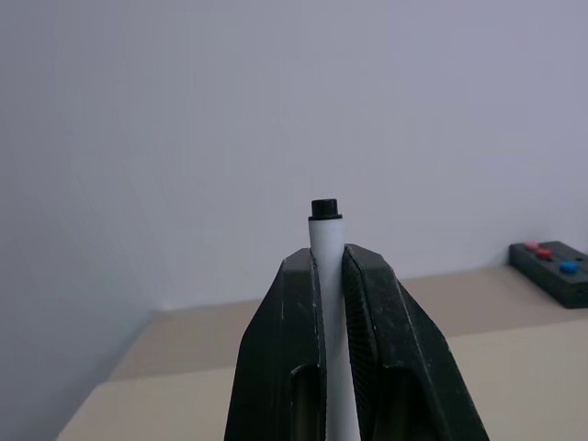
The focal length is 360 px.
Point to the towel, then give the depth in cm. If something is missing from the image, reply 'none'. none
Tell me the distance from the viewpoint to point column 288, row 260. Close to 9.0 centimeters.
